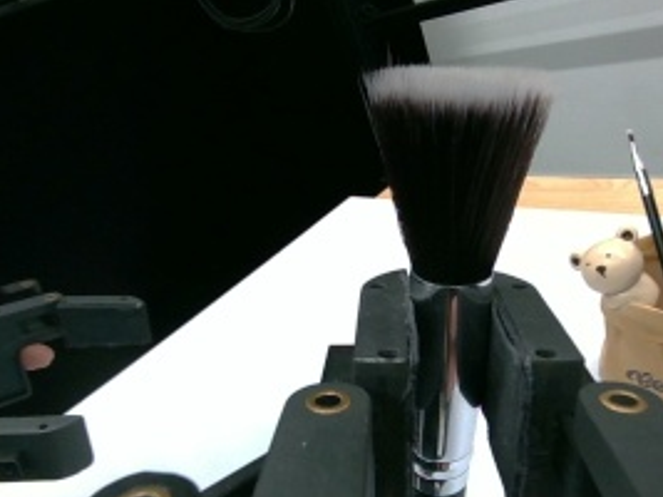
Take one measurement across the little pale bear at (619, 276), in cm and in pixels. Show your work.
Physical size ≈ 3.0 cm
Opposite edges: (601, 242), (632, 301)
Size in pixels = √((632 - 601)² + (301 - 242)²) = 67 px
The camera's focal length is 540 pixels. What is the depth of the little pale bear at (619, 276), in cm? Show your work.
Depth = focal length × physical size / size in pixels = 540 × 3.0 / 67 = 24.2 cm
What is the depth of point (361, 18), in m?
1.47
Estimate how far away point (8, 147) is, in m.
1.00
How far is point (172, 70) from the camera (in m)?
1.25
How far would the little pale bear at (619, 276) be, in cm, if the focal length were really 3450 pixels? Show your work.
Depth = focal length × physical size / size in pixels = 3450 × 3.0 / 67 = 154.5 cm
